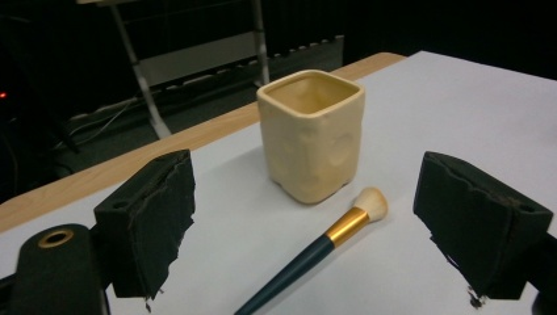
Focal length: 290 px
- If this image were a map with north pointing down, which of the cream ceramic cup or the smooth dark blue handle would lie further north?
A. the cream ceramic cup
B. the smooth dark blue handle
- B.
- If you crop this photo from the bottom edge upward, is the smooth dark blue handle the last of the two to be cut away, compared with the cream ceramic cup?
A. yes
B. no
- B.
